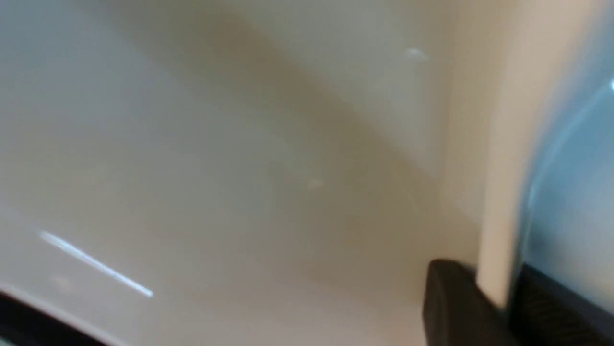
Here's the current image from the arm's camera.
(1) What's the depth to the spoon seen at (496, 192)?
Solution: Approximately 4.7 in.
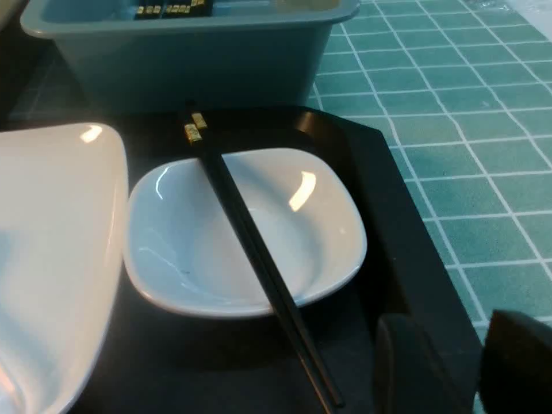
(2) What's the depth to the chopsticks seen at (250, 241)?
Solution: Approximately 10.4 in.
